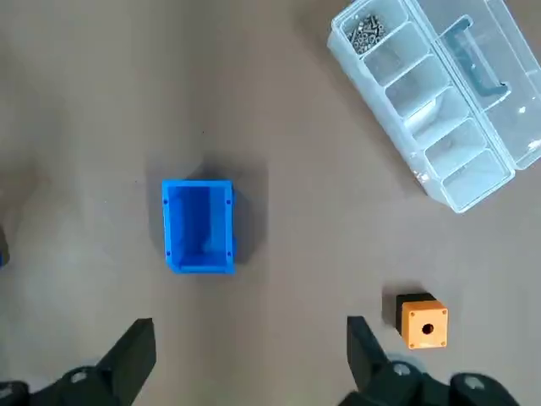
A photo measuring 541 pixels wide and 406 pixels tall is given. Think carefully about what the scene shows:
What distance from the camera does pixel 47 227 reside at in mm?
619

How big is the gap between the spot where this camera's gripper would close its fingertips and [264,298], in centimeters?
50.9

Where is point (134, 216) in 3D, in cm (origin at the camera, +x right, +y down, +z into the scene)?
(-25.7, 2.2, 61.5)

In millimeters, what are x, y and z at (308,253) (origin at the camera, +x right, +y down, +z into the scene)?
(70, 94, 630)

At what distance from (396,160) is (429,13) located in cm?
24.6

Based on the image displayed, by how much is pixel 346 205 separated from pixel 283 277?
0.600ft

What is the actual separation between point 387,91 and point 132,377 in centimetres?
56.9

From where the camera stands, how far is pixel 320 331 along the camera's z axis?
66.2 cm

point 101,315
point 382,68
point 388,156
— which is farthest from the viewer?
point 101,315

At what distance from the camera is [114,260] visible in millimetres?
633

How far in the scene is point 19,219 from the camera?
616 millimetres

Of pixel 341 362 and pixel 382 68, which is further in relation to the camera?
pixel 341 362

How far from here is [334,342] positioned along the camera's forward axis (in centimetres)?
66.7

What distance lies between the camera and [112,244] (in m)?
0.63

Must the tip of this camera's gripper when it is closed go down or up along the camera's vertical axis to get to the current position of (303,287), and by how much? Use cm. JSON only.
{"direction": "down", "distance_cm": 10.8}

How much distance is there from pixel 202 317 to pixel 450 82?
23.65 inches

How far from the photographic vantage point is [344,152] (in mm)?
592

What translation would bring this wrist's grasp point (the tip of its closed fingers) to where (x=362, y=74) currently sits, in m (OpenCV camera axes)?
(0.144, -0.250, 0.332)

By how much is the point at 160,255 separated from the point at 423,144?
0.51 meters

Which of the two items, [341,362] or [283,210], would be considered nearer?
[283,210]

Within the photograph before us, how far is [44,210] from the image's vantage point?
61.2 cm

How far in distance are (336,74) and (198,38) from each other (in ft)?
0.80

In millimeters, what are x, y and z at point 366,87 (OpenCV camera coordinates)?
(150, -185, 517)

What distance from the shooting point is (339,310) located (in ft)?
2.15

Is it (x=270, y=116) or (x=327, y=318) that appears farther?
(x=327, y=318)

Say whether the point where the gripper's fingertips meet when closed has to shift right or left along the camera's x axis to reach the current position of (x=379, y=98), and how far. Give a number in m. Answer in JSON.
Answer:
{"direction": "right", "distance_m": 0.171}

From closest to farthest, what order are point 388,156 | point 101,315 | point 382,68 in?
point 382,68 < point 388,156 < point 101,315
